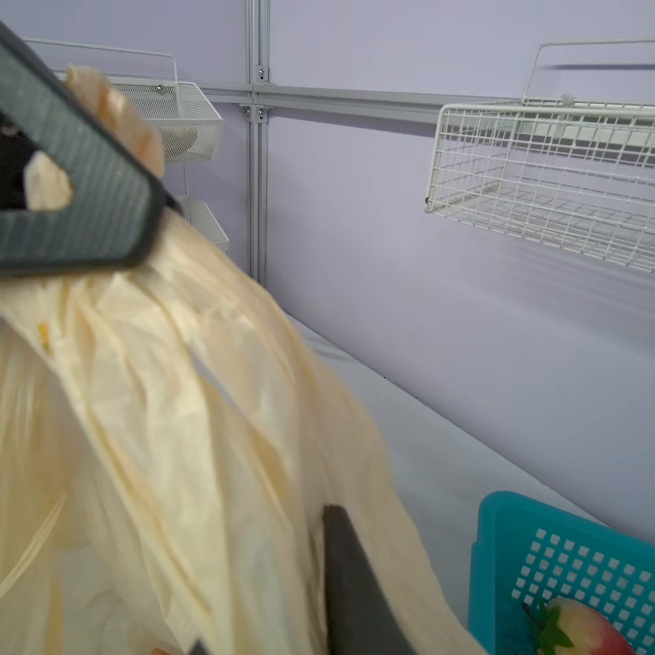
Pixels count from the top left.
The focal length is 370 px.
Would shoving the pink fruit near (x=573, y=621) rightward bring it closer to the middle of the picture?
=> No
If the pink fruit near (x=573, y=621) swapped spots with whatever lies at the centre of the frame, would the centre item head left or right?
=> Right
